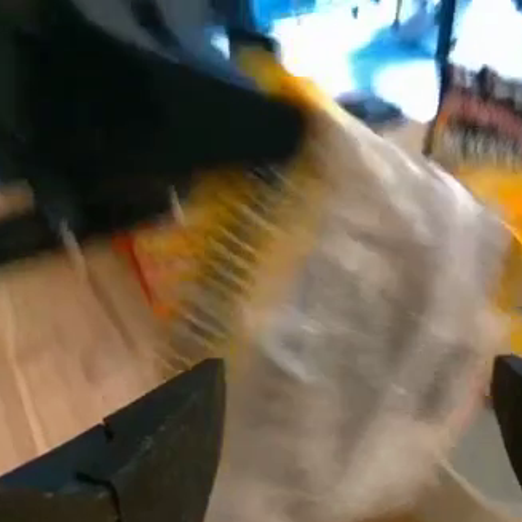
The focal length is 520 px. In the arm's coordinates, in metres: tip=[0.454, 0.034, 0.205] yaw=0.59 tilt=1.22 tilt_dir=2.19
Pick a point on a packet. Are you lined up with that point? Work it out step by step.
Packet: at (345, 312)
Spot straight below the gripper: below the picture
Error right in the picture ≈ -0.004 m
Error up in the picture ≈ 0.025 m
Picture right, in the arm's axes = (cos(yaw), sin(yaw)) = (cos(0.59), sin(0.59)) = (0.831, 0.556)
Picture up, in the arm's axes = (-sin(yaw), cos(yaw)) = (-0.556, 0.831)
Move = error right × picture right + error up × picture up = -0.004 × (0.831, 0.556) + 0.025 × (-0.556, 0.831) = (-0.017, 0.019) m
New position = tip + move = (0.454, 0.034) + (-0.017, 0.019) = (0.437, 0.053) m
Length of the move = √((-0.017)² + 0.019²) = 0.025 m
Lined up (within 0.02 m)? 0.025 ≥ 0.02, so no
